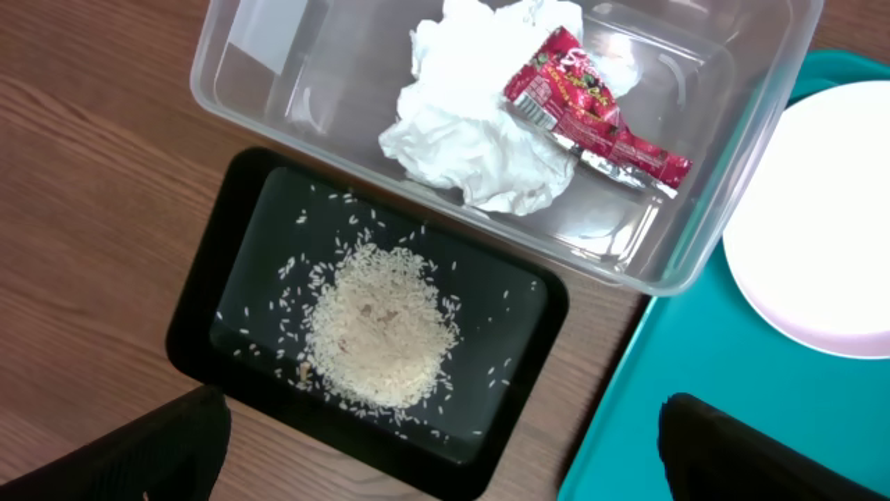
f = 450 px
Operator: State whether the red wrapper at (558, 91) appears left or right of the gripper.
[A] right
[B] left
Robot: A
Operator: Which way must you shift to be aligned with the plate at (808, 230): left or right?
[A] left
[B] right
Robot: B
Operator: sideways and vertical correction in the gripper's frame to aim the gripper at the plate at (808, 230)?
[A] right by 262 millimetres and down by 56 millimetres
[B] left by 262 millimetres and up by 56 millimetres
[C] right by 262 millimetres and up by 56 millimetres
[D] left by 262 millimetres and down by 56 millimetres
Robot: A
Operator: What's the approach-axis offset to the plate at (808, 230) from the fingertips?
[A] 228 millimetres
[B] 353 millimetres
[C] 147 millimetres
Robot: A
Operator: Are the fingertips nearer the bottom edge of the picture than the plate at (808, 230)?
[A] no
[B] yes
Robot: B
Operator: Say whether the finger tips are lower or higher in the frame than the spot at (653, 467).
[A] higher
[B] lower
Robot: A
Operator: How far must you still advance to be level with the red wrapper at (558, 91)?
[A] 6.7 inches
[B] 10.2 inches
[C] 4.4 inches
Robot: B
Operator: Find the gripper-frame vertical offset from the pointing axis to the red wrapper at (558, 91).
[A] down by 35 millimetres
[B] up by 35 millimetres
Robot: B
